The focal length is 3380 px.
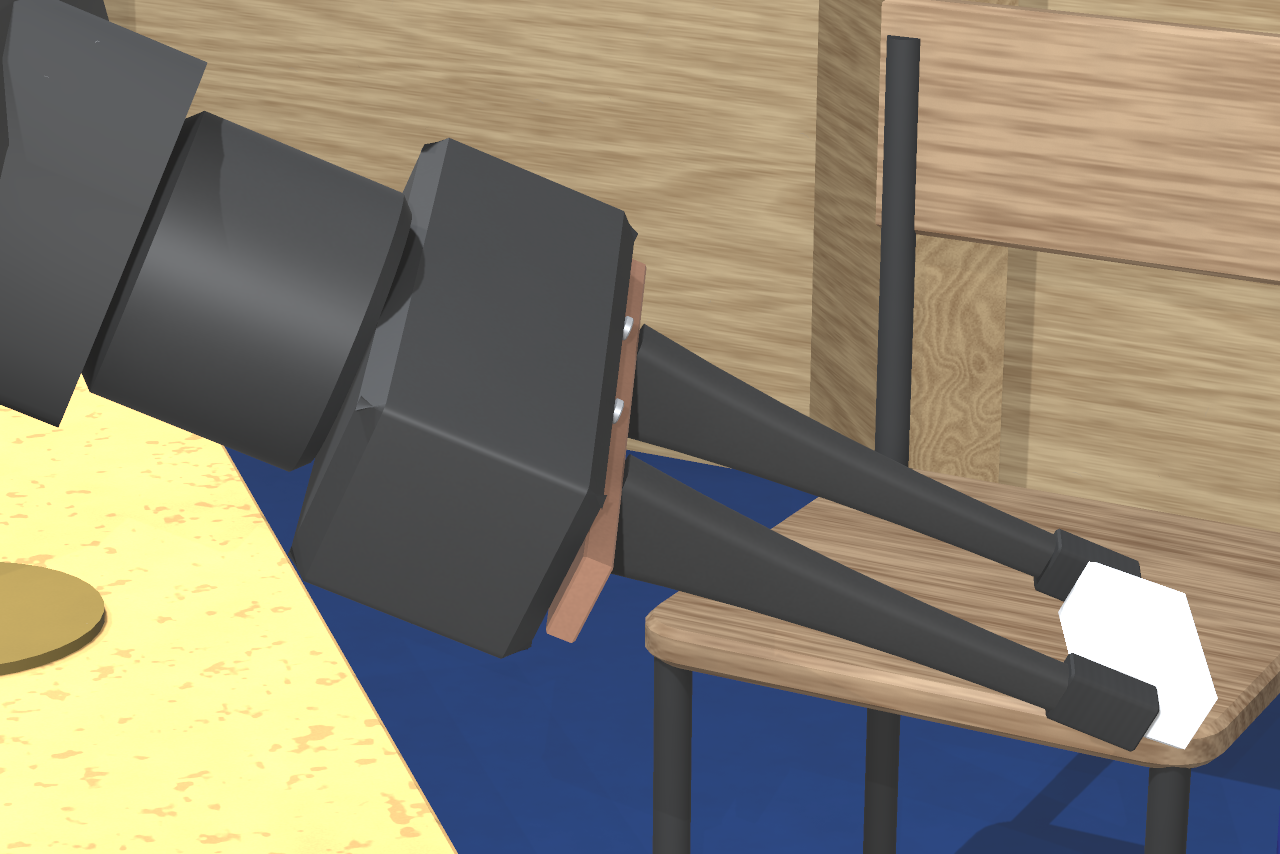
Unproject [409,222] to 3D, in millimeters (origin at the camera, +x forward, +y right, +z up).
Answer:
(660, -45, 40)

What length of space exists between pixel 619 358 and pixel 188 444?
2.179ft

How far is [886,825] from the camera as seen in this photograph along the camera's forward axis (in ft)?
9.350

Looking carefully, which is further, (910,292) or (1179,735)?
(910,292)

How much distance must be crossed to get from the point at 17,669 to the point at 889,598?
50.0 cm

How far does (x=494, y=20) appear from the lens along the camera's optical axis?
4.164 meters

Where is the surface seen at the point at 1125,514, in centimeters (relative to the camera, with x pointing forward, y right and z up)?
(266.7, 38.3, -6.9)

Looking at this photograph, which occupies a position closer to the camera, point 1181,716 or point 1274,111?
point 1181,716

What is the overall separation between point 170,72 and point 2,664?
1.587 feet

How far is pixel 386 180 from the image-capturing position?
430.7cm

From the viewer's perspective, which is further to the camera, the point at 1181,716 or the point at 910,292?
the point at 910,292

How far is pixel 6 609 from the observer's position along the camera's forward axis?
113.6 cm

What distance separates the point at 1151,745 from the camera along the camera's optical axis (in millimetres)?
2267

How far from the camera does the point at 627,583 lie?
12.467 ft

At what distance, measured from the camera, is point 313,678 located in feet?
3.580

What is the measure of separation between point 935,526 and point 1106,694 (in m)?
0.060

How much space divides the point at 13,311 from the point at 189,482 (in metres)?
0.646

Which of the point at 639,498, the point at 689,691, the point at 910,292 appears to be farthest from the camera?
the point at 910,292

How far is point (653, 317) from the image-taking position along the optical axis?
4.172 metres

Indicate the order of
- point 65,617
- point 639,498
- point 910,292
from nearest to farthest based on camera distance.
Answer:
point 639,498, point 65,617, point 910,292

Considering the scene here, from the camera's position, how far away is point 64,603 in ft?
3.746

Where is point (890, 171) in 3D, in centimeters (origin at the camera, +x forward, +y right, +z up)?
(267.4, 19.8, 20.2)
